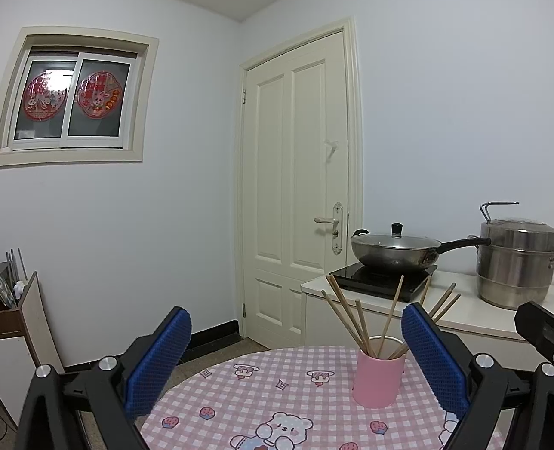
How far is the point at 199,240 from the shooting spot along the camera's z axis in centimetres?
171.8

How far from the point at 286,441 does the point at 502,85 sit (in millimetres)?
1290

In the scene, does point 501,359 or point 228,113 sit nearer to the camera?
point 501,359

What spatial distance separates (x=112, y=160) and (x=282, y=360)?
1.40m

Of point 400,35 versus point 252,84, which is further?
point 252,84

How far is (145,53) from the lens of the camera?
1.30m

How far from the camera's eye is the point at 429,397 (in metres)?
0.34

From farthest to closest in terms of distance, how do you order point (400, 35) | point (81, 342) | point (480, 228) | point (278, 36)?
point (278, 36) > point (81, 342) > point (400, 35) > point (480, 228)

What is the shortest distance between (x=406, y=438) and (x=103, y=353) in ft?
5.47

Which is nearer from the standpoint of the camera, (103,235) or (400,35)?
(400,35)

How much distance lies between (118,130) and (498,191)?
195.2cm

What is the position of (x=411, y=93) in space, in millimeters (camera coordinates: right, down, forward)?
(574, -581, 949)

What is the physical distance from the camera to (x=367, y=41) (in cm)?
105.6

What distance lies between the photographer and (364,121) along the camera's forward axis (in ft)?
3.71

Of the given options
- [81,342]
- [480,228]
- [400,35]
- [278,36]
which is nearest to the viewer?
[480,228]

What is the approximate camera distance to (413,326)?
0.10 meters

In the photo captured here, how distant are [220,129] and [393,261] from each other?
1.49 meters

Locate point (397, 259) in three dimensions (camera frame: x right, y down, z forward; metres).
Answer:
(0.351, 0.100, 0.720)

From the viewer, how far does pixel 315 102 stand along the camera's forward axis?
132.6 centimetres

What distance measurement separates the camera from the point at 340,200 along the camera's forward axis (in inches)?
49.64

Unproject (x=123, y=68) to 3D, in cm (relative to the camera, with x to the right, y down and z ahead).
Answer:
(-101.0, -101.0, 128.7)

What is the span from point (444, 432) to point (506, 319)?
0.38 meters

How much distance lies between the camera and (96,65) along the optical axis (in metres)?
1.15
